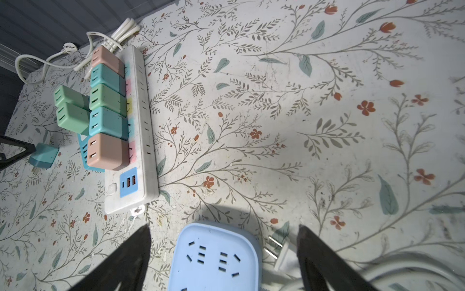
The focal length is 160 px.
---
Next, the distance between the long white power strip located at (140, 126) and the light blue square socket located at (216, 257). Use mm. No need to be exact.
210
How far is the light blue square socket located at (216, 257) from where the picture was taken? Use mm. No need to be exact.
172
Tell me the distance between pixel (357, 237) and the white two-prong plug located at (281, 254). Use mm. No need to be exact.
75
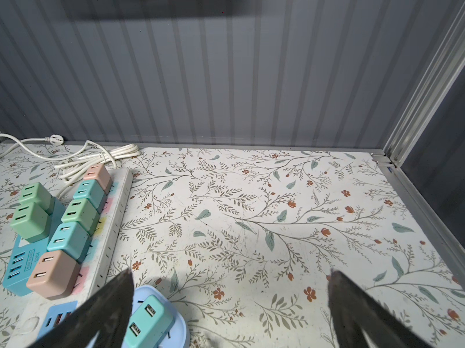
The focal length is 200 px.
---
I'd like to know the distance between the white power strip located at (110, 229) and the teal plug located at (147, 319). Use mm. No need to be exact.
185
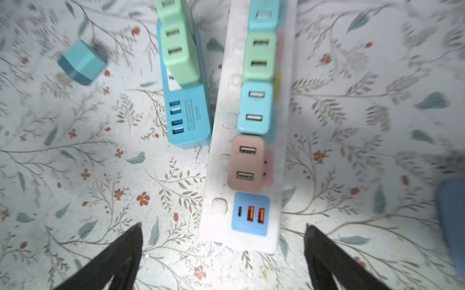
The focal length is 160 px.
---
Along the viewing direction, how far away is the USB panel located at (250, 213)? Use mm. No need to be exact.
158
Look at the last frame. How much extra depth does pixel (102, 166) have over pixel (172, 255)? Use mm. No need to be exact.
31
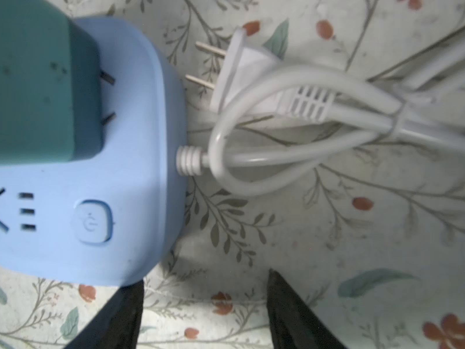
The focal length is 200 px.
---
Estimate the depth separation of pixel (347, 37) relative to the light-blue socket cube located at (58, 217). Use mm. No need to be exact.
20
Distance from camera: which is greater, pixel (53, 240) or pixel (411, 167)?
pixel (411, 167)
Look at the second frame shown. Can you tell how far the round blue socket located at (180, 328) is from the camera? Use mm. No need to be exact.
229
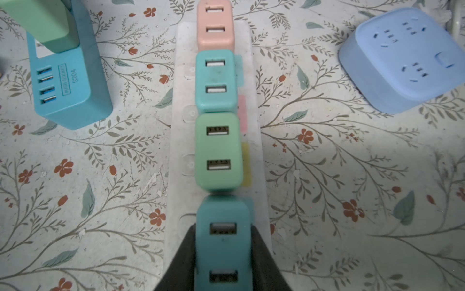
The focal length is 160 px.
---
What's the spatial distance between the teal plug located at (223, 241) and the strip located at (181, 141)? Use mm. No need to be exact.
84
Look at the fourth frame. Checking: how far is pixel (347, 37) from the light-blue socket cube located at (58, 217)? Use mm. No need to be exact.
134
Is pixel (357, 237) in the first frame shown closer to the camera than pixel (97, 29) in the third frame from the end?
yes
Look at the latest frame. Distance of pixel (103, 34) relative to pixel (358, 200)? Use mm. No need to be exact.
335
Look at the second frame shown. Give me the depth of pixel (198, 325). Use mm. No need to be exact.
256
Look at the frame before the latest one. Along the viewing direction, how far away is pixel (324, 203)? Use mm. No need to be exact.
95
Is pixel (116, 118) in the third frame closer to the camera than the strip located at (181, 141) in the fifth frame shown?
no
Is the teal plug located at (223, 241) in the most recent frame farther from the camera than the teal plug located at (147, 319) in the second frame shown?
no
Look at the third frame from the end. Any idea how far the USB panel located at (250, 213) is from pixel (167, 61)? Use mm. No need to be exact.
153
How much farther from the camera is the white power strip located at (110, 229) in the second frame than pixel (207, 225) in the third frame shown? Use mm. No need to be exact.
169
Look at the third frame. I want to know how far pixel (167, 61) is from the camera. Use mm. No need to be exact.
146
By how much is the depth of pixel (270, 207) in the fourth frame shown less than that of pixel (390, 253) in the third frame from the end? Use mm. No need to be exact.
64
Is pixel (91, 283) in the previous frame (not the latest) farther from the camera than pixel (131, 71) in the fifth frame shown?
no
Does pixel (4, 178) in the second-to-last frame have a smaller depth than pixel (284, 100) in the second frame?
yes
